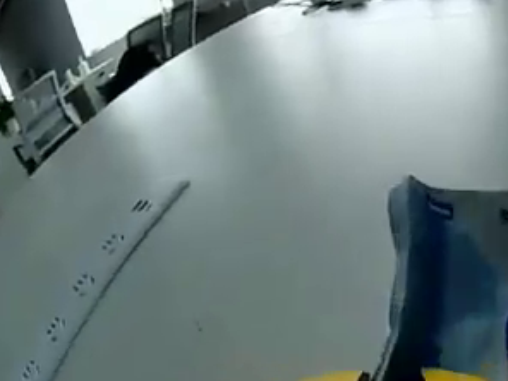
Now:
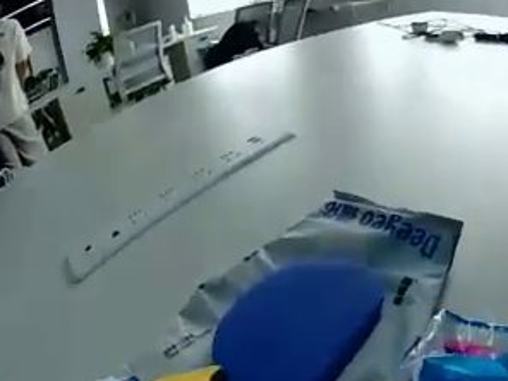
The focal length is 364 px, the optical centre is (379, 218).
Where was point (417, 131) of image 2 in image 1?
[355, 132]
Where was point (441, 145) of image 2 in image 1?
[398, 146]
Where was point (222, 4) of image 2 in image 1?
[113, 33]
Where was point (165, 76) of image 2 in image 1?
[73, 125]
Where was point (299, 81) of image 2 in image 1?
[191, 98]
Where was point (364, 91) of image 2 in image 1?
[270, 90]
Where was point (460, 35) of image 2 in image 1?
out of view
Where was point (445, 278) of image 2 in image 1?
out of view
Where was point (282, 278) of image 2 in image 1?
out of view
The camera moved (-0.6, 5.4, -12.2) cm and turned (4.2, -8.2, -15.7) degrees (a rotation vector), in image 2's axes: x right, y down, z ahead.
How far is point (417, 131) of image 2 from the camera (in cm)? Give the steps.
Match in image 1: (355, 132)
Lens distortion: small
Without the rotation = (355, 132) rotated by (-4.2, 8.2, 15.7) degrees = (427, 163)
Parallax in y = 163 - 131 = 32 px
Pixels from centre = 163 - 218 = -55 px
Depth = (focal length * move down - pixels from centre * move ahead) / parallax = (364 * 5.4 - (-55) * (-12.2)) / 32 = (1965.6 - 671) / 32 = 1294.6 / 32 = 40.5 cm
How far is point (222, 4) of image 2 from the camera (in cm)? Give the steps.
Match in image 1: (113, 33)
Lens distortion: too large to triangulate
Depth by eye ~ 309.8 cm
